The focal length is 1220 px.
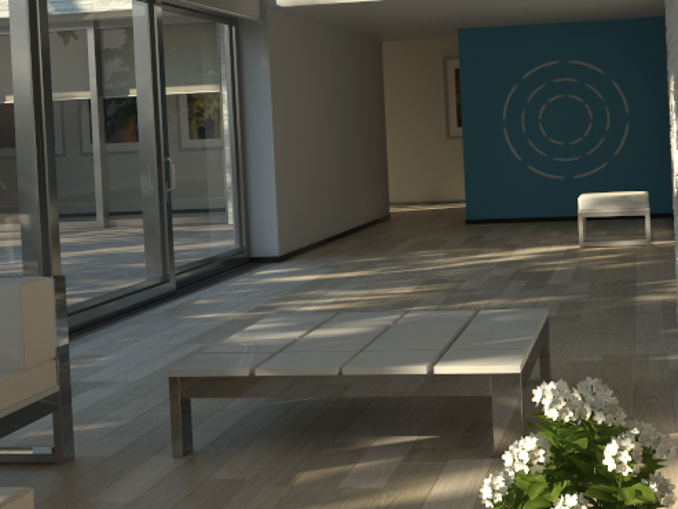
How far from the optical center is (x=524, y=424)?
4.48 metres

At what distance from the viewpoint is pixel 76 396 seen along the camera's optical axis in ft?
17.9

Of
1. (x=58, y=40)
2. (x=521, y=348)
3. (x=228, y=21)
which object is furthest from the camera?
(x=228, y=21)

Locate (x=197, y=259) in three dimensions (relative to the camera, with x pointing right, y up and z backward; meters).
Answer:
(-1.09, -0.03, -9.59)

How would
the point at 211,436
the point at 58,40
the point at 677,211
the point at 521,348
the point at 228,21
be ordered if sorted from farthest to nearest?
the point at 228,21
the point at 58,40
the point at 677,211
the point at 211,436
the point at 521,348

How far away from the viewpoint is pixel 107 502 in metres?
3.85

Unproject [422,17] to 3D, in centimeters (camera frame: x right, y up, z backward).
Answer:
(82, 234, -1188)

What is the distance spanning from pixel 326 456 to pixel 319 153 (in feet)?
26.1

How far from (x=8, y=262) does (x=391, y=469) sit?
316 cm

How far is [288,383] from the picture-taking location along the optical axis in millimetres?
4208

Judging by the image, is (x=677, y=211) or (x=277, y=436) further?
(x=677, y=211)

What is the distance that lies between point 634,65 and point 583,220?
9.47ft

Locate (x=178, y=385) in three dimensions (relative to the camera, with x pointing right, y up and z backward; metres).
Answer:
(-0.55, -0.45, -4.30)

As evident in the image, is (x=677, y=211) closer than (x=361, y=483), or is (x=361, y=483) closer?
(x=361, y=483)

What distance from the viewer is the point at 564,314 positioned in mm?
6943

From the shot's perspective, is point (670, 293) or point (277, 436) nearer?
point (277, 436)

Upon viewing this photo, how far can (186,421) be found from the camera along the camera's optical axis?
4.36 m

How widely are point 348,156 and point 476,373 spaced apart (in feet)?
30.3

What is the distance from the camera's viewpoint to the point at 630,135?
1312 cm

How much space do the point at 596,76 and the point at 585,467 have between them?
11240 millimetres

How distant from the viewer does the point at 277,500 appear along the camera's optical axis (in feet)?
12.4

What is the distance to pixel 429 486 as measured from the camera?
3797mm

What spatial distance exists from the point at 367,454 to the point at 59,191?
3.61 m
